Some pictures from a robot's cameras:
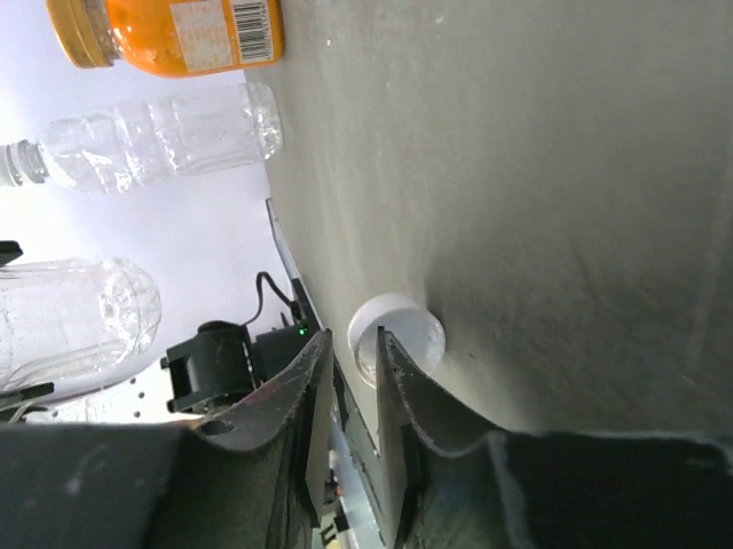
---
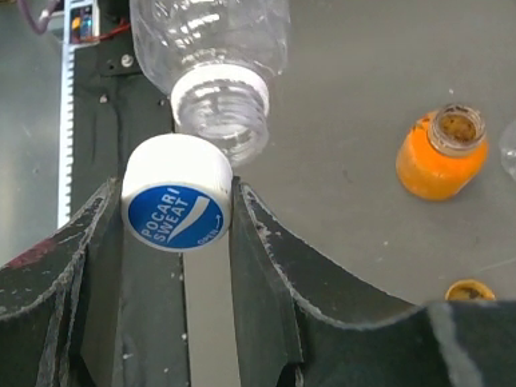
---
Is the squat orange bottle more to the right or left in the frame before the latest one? Left.
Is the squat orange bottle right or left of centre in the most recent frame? Right.
